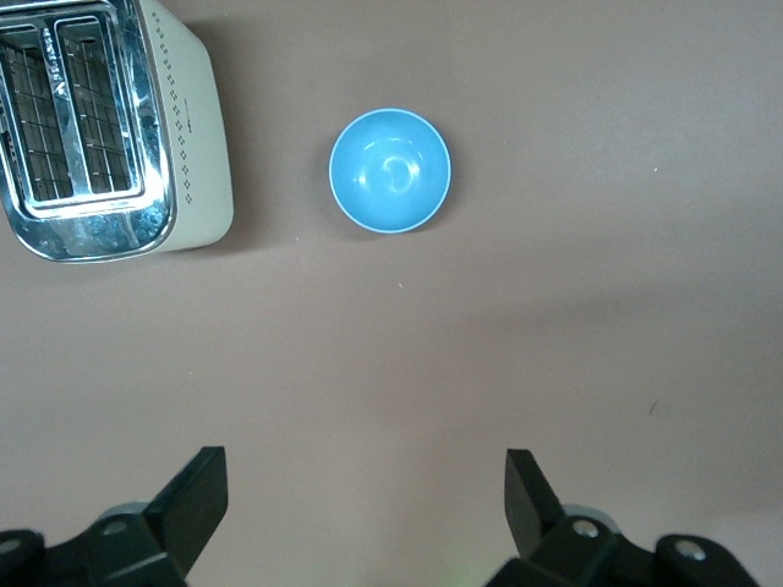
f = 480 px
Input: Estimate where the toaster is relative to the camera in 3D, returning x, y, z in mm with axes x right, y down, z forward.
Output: (-253, -115, 425)
